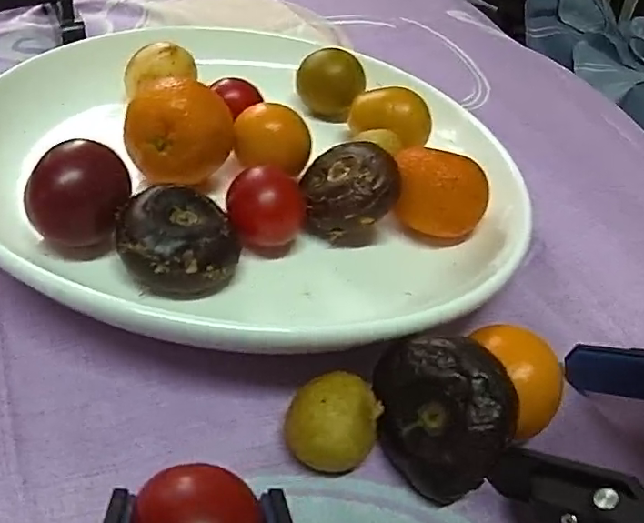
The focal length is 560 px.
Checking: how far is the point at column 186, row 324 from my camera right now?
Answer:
14.0 centimeters
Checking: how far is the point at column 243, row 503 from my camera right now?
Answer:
10.1 centimeters
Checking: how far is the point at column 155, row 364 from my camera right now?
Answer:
16.6 centimeters
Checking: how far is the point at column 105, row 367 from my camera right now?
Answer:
16.2 centimeters
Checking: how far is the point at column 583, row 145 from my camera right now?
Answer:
36.2 centimeters
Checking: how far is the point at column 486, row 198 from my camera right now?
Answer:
22.8 centimeters
